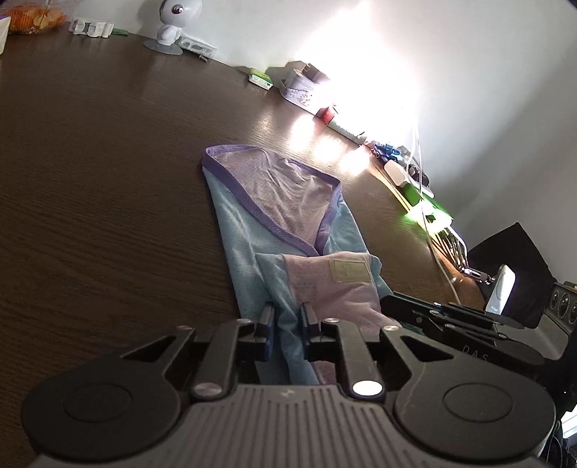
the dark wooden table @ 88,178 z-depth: 16cm
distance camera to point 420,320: 20cm
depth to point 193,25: 44cm
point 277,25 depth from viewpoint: 47cm
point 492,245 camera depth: 78cm
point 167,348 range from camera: 7cm
